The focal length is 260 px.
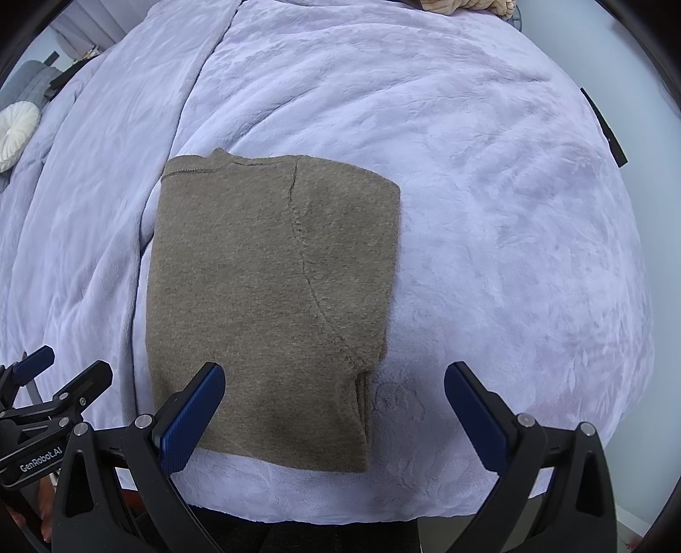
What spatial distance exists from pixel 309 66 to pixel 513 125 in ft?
0.838

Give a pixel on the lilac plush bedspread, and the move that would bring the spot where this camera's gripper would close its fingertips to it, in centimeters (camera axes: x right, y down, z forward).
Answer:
[489,212], offset (14.3, -10.8, 7.7)

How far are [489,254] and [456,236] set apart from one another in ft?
0.117

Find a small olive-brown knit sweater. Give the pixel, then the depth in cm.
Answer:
[272,289], 20.3 cm

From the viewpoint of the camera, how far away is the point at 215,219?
0.216 metres

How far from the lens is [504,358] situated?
189 millimetres

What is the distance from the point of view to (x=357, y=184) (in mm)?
214

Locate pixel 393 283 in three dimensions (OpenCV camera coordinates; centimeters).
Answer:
(4.7, -0.5, 20.5)

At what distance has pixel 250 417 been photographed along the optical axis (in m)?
0.182

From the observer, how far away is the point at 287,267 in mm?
208

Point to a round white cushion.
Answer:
[14, 133]

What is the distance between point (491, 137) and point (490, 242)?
127 millimetres

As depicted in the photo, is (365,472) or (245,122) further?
(245,122)

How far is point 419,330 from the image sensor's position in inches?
7.87

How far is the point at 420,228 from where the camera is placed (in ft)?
0.686

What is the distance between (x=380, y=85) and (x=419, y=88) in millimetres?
45

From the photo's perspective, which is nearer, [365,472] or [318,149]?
[365,472]

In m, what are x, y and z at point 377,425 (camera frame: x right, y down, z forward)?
(0.035, 0.111, 0.192)

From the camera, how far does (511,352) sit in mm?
189
